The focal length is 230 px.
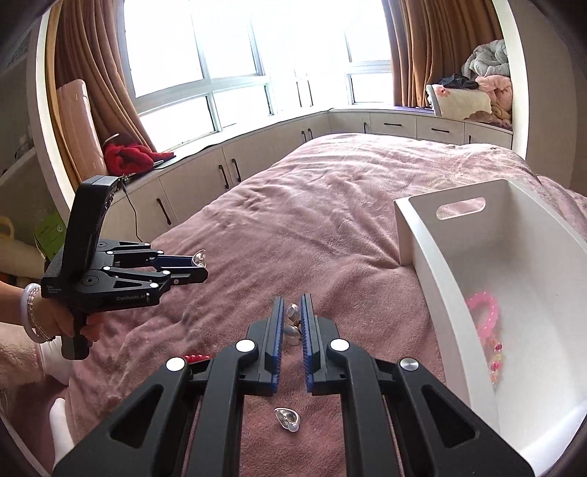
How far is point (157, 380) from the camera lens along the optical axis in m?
0.051

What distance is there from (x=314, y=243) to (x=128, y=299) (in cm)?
25.8

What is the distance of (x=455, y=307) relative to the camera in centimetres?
10.8

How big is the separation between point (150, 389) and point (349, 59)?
251.4 cm

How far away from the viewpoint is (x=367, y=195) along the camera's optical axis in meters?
0.410

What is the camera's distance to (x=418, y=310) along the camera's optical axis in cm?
21.5

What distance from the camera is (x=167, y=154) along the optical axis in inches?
37.80

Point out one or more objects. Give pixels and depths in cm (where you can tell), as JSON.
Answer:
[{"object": "pink beaded bracelet", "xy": [486, 315]}, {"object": "cut-out handle", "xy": [460, 208], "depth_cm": 31.3}]

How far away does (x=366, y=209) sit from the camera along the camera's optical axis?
372 mm

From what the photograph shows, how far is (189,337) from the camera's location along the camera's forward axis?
0.806ft

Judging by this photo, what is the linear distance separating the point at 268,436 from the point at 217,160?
3.537 feet

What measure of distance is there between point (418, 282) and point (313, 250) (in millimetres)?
153

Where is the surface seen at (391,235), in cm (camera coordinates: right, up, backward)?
(14.7, 1.3, -31.4)

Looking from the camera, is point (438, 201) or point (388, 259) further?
point (388, 259)

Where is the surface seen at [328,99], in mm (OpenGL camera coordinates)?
(390, 1587, -2097)

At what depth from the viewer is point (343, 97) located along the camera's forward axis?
197.4cm

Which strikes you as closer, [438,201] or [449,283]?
[449,283]

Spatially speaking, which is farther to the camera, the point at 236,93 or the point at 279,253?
the point at 236,93
